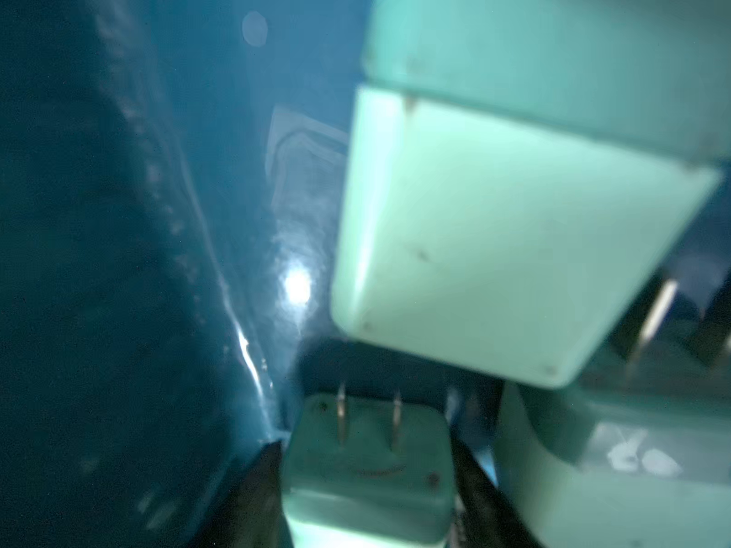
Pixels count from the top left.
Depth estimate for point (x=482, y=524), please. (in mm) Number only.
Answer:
65
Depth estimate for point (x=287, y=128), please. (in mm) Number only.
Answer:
62
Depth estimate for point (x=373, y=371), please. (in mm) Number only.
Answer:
87
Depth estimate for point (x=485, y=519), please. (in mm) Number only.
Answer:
64
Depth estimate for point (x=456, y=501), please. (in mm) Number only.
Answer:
77
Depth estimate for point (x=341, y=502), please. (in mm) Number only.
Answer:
72
